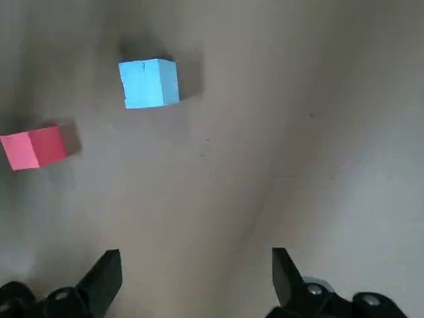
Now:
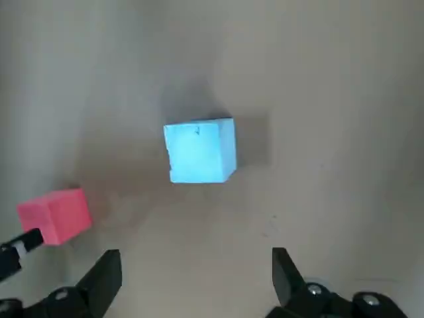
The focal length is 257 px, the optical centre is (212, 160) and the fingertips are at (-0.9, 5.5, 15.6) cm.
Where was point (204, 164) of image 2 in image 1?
[149, 93]
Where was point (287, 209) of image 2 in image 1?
[217, 131]
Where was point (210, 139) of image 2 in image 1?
[152, 72]
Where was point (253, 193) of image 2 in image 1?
[192, 120]
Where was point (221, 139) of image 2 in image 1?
[161, 72]
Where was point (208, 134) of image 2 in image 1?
[151, 68]
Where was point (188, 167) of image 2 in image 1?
[138, 96]
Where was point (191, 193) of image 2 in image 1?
[143, 117]
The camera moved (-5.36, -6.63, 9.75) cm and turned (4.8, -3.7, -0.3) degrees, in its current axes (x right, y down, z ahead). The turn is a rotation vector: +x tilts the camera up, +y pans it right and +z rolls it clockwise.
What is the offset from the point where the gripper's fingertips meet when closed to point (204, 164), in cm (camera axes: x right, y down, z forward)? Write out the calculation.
Match in image 1: (149, 93)
Lens distortion: small
Corrected for the turn = (149, 93) rotated by (-4.8, 3.7, 0.3) degrees = (168, 116)
Parallax in y = 116 − 164 = -48 px
Pixels from centre = 116 − 160 = -44 px
Depth = (focal length × move down − pixels from centre × move ahead) / parallax = (257 × (-6.63) − (-44) × 9.75) / (-48) = (-1703.91 − (-429)) / (-48) = -1274.91 / (-48) = 26.6 cm
Right of the camera = (x − centre x) × depth / focal length = (204 − 212) × 26.6 / 257 = -0.8 cm
Down from the camera = (y − centre y) × depth / focal length = (164 − 160) × 26.6 / 257 = 0.4 cm
Offset = (right, down, depth) − fingertips = (-0.8, 0.4, 26.6) − (-0.9, 5.5, 15.6) = (0.1, -5.1, 11.0) cm
Between the fingers? no
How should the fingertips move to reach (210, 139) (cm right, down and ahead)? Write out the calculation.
Match in image 1: (152, 72)
Lens distortion: small
Corrected for the turn = (152, 72) rotated by (-4.8, 3.7, 0.3) degrees = (171, 96)
Parallax in y = 96 − 139 = -43 px
Pixels from centre = 96 − 160 = -64 px
Depth = (focal length × move down − pixels from centre × move ahead) / parallax = (257 × (-6.63) − (-64) × 9.75) / (-43) = (-1703.91 − (-624)) / (-43) = -1079.91 / (-43) = 25.1 cm
Right of the camera = (x − centre x) × depth / focal length = (210 − 212) × 25.1 / 257 = -0.2 cm
Down from the camera = (y − centre y) × depth / focal length = (139 − 160) × 25.1 / 257 = -2.1 cm
Offset = (right, down, depth) − fingertips = (-0.2, -2.1, 25.1) − (-0.9, 5.5, 15.6) = (0.7, -7.6, 9.5) cm
Between the fingers? no
